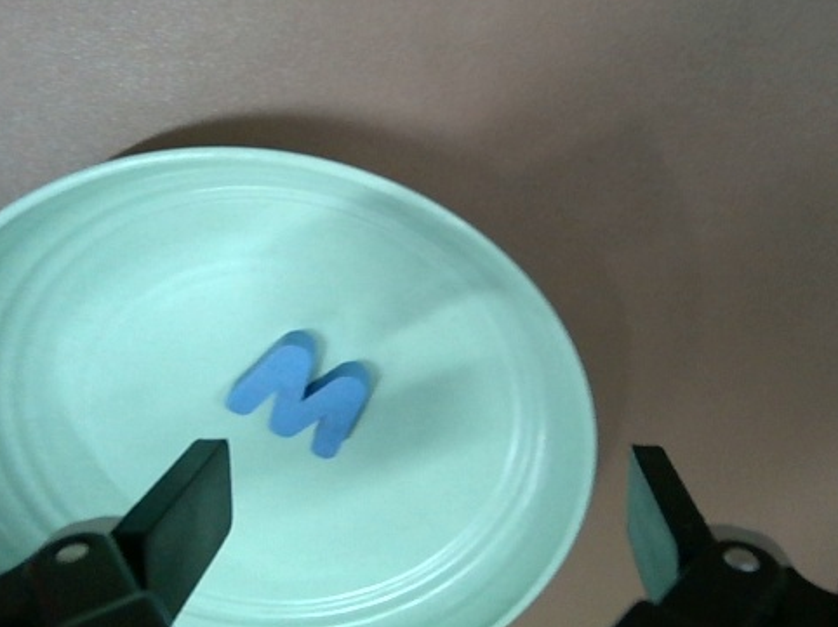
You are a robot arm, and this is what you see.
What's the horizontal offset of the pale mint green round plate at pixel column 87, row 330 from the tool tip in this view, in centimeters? 10.6 cm to the left
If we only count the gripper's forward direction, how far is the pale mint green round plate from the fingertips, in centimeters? around 3.9 cm
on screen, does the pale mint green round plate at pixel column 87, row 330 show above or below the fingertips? above
